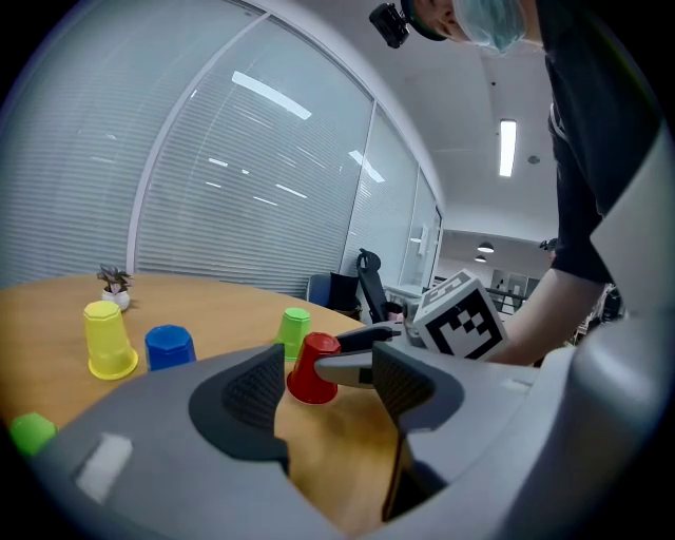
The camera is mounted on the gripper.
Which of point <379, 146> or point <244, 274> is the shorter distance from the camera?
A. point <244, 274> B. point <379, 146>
A
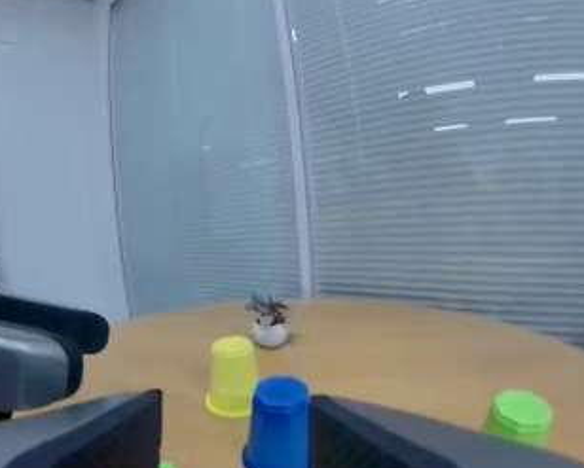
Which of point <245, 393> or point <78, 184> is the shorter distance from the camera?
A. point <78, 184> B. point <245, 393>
B
